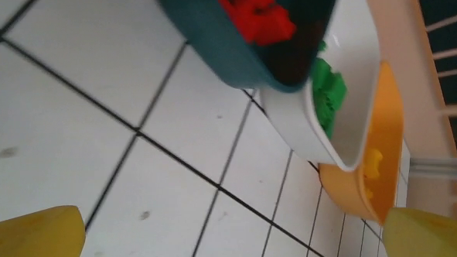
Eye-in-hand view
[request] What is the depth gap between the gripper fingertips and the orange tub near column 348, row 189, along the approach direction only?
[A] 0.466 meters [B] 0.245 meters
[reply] B
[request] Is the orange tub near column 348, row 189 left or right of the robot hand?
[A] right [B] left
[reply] A
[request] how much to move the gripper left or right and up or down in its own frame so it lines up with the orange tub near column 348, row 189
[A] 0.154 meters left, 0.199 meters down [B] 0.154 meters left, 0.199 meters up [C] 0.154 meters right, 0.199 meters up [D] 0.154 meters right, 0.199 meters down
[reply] D
